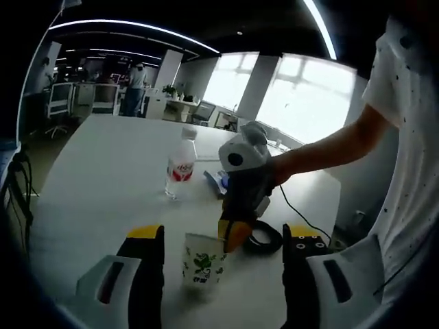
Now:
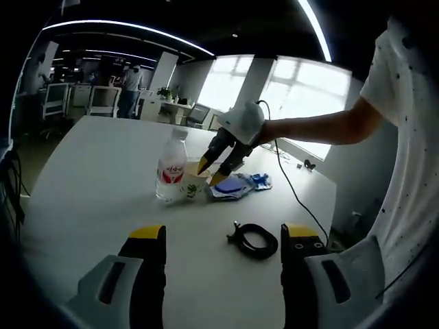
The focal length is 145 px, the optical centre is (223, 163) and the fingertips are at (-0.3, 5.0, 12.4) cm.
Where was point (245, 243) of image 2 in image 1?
[251, 238]
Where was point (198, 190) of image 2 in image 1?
[206, 187]
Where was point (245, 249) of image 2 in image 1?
[249, 246]
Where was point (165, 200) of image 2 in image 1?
[174, 197]
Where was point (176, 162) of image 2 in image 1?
[186, 160]
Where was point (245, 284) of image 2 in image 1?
[249, 279]
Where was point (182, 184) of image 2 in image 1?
[191, 182]
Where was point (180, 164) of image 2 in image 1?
[190, 162]
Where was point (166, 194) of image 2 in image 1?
[175, 191]
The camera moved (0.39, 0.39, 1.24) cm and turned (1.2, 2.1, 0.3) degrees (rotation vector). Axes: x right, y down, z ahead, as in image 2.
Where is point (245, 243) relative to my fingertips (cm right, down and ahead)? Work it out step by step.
Same point in image 1: (251, 238)
Lens distortion: too large to triangulate
Depth ≈ 26.9 cm
Right of the camera ≈ 4.7 cm
Down from the camera ≈ 16.8 cm
Offset = (right, down, depth) - fingertips = (4.7, 16.8, 26.9) - (-0.3, 5.0, 12.4) = (5.0, 11.8, 14.5) cm
Between the fingers? no
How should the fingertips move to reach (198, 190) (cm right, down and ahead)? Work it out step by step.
Same point in image 1: (206, 187)
Lens distortion: small
With the camera's turn undone = (206, 187) rotated by (-1.2, -2.1, -0.3) degrees = (201, 190)
Shift in x = 201 - 198 = 3 px, too small to triangulate
Depth ≈ 34.2 cm
Right of the camera ≈ -6.1 cm
Down from the camera ≈ 6.5 cm
Offset = (right, down, depth) - fingertips = (-6.1, 6.5, 34.2) - (-0.3, 5.0, 12.4) = (-5.8, 1.5, 21.8) cm
Between the fingers? no
